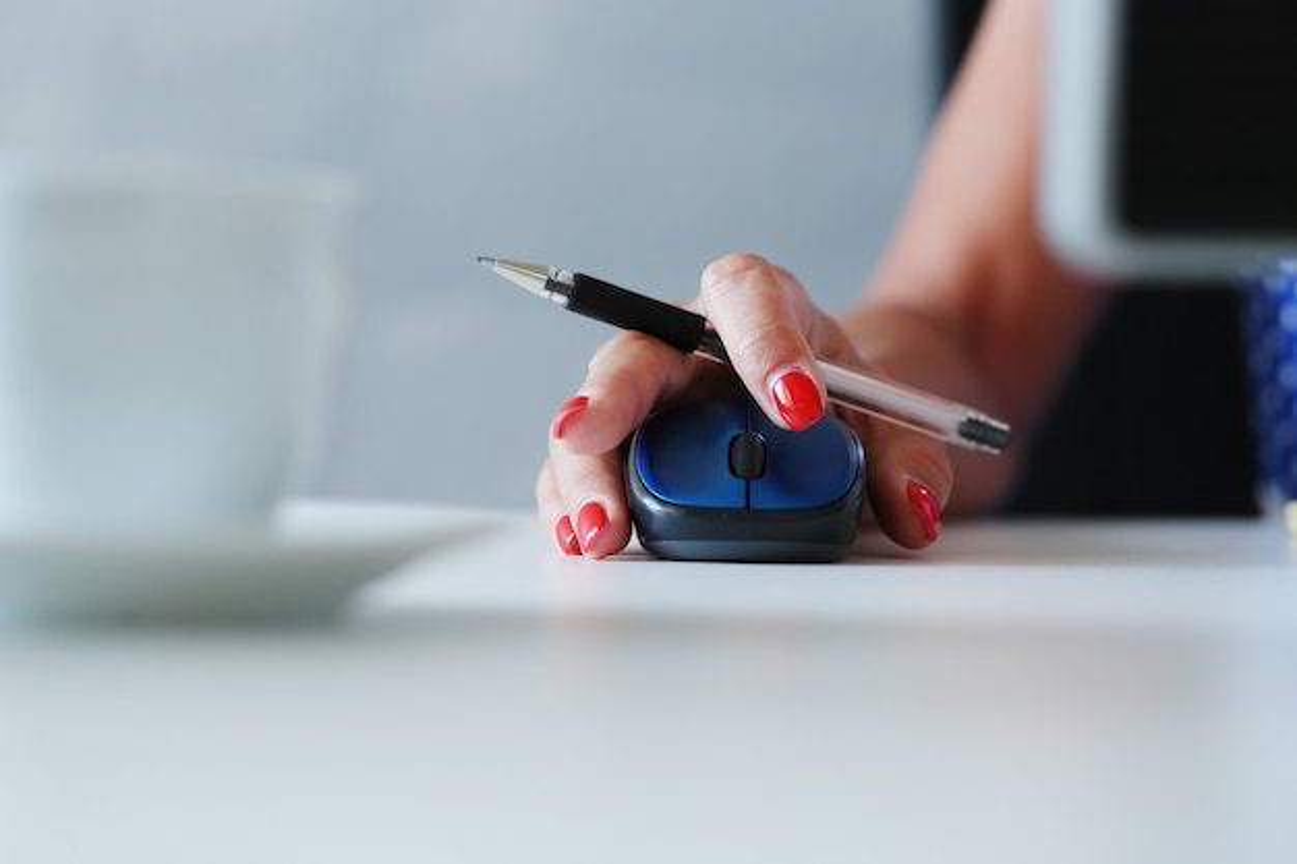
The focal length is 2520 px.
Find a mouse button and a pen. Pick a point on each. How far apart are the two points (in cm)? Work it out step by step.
Mouse button: at (693, 454), depth: about 61.9 cm
Pen: at (709, 347), depth: about 67.5 cm
Offset in the image plane: about 2.9 cm
Depth offset = 67.5 - 61.9 = 5.6 cm
Distance = sqrt(offset in the image plane^2 + depth offset^2) = sqrt(2.9^2 + 5.6^2) = 6.3 cm
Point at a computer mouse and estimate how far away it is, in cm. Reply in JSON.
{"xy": [744, 485], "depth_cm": 61.3}
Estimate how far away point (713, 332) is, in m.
0.68
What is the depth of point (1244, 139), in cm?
42.6
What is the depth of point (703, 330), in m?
0.67
